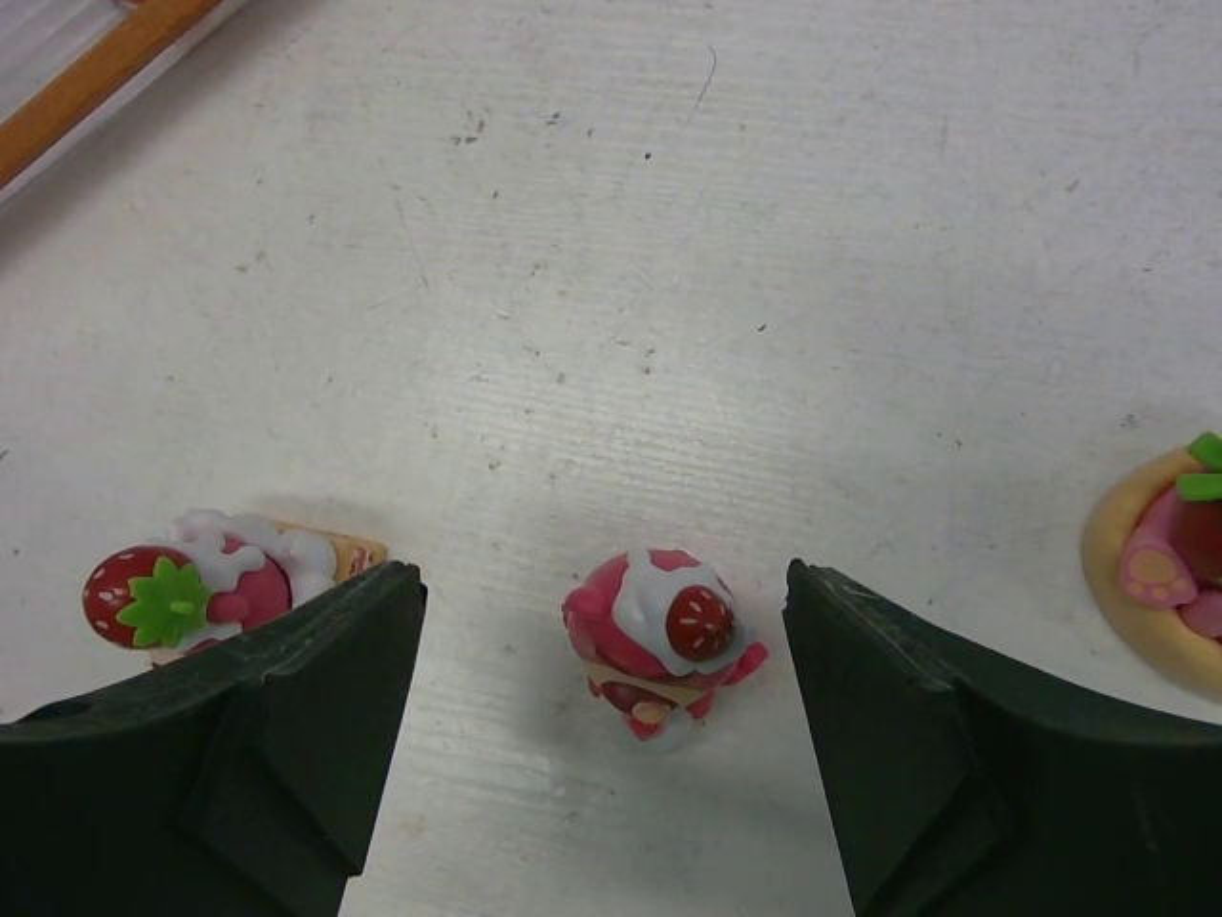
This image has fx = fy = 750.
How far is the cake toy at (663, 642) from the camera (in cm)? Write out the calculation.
True size: about 3.5 cm
Opposite edges: (594, 570), (714, 696)
Apparent size = sqrt((714 - 594)^2 + (696 - 570)^2) = 174 px
Depth = focal length * true size / apparent size = 750 * 3.5 / 174 = 15.1 cm
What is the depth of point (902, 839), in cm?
9.2
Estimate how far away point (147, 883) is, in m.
0.065
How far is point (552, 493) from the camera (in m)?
0.208
